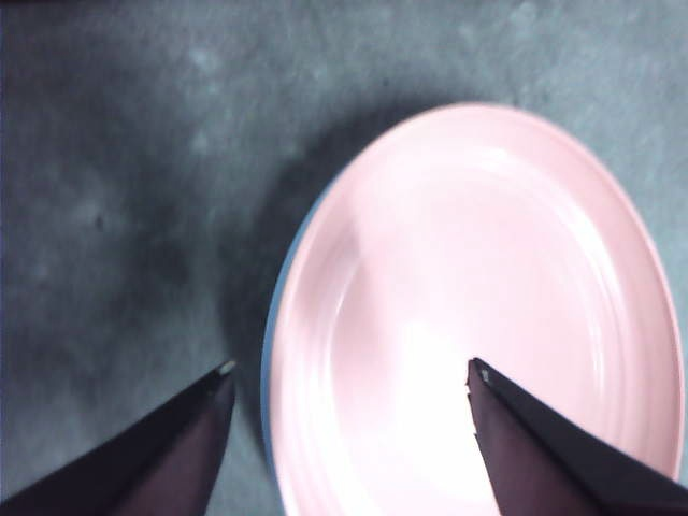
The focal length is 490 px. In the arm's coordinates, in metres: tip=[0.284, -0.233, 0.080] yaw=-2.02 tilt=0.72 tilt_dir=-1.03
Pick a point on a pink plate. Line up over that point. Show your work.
Pink plate: pixel (476, 235)
Spot straight below the gripper: (301, 375)
Error right in the picture ≈ 0.080 m
Error up in the picture ≈ 0.057 m
Picture right, in the arm's axes = (cos(yaw), sin(yaw)) = (cos(-2.02), sin(-2.02)) = (-0.434, -0.901)
Picture up, in the arm's axes = (-sin(yaw), cos(yaw)) = (0.901, -0.434)
Move = error right × picture right + error up × picture up = 0.080 × (-0.434, -0.901) + 0.057 × (0.901, -0.434) = (0.017, -0.097) m
Target = tip + move = (0.284, -0.233) + (0.017, -0.097) = (0.301, -0.330) m
Distance to move = √(0.017² + (-0.097)²) = 0.098 m
Lined up before moving (within 0.02 m)? 0.098 ≥ 0.02, so no
